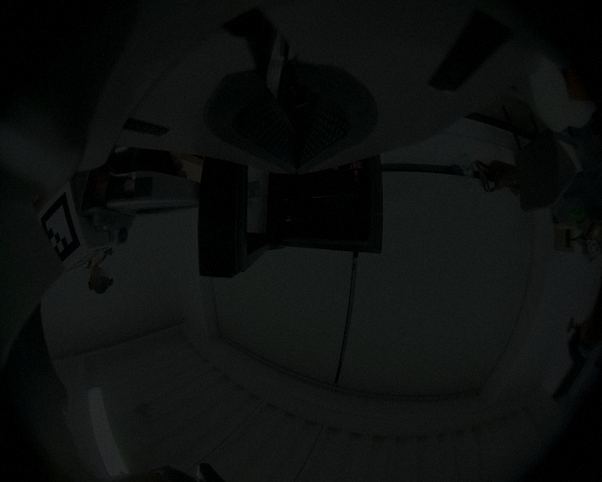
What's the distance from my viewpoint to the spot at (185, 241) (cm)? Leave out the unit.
164.7
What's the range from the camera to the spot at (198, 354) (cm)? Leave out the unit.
154.7
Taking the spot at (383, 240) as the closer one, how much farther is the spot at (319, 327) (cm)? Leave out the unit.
21.1
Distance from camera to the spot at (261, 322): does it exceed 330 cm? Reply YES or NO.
NO
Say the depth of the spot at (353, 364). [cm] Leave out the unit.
97.8
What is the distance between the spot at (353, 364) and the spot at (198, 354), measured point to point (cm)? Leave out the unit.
218.5
